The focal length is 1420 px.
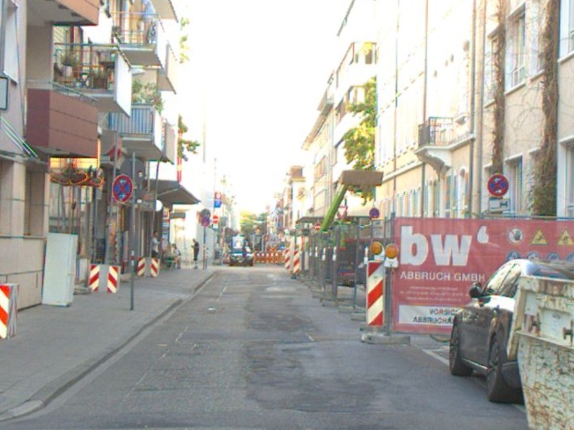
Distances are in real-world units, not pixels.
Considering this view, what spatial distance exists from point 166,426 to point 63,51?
77.7ft

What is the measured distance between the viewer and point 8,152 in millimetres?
25543

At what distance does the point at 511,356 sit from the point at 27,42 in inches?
805

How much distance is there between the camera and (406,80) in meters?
66.0

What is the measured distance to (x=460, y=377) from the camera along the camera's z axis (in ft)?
55.0

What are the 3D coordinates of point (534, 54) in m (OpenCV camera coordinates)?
(6.44, -3.99, 37.08)

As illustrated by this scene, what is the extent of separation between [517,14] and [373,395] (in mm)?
20862

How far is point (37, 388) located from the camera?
14.5m

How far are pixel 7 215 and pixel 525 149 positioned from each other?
53.2 ft

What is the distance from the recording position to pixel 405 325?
74.9 ft

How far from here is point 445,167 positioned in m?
52.1

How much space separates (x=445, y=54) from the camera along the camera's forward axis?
53.1 meters

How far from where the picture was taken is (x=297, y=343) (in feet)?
72.2

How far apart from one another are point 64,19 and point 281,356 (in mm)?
13575

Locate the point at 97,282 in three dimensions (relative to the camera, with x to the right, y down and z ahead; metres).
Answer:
(-5.35, 1.83, 39.96)

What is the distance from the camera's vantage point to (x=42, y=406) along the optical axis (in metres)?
13.3

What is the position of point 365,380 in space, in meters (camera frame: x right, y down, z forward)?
(0.88, 1.76, 15.81)
